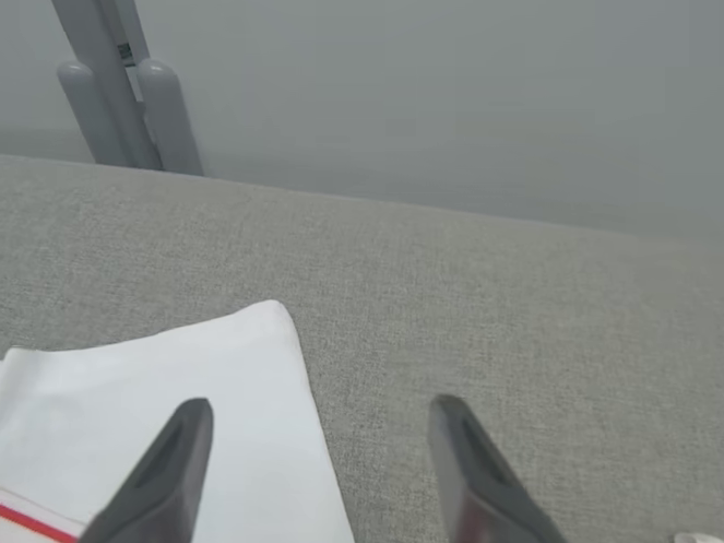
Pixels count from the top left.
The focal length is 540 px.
Q: Determine the distance from the surface at [266, 91] to the surface at [672, 271]. [centimeters] Just the number.
A: 38.8
Q: From the camera, how far is the surface at [502, 283]? [centimeters] Just the number.
A: 25.7
Q: whats closer to the camera the surface at [18, 83] or the surface at [596, 28]
A: surface at [596, 28]
Q: quick q: the surface at [266, 91] under 90 cm from the cam?
A: Yes.
Q: I need the actual distance from the surface at [502, 283] to the surface at [18, 83], not the on-screen one. [centimeters] Just the number.
A: 54.4
Q: distance camera the surface at [672, 271]
[centimeters] Just the number.
A: 27.6
Q: The surface at [365, 258] to the surface at [596, 28], how far? [centimeters] Just the number.
A: 29.0
